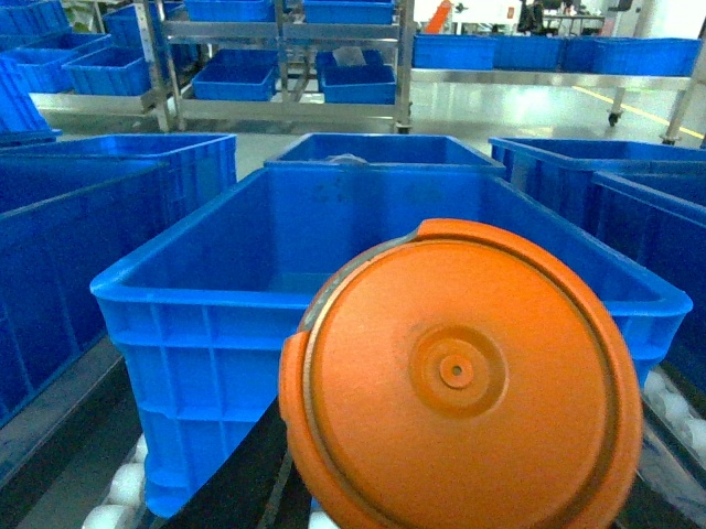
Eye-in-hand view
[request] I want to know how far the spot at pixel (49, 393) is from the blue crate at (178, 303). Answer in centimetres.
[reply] About 24.6 cm.
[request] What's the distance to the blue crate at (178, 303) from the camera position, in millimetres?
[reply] Roughly 216 mm from the viewpoint.
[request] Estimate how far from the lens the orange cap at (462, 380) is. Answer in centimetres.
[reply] Estimated at 6.3 cm.
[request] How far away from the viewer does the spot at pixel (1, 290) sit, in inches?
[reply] Its depth is about 13.8 in.
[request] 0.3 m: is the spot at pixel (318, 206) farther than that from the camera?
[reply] Yep.
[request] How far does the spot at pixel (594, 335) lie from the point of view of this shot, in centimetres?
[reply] I'd estimate 6.3 cm.
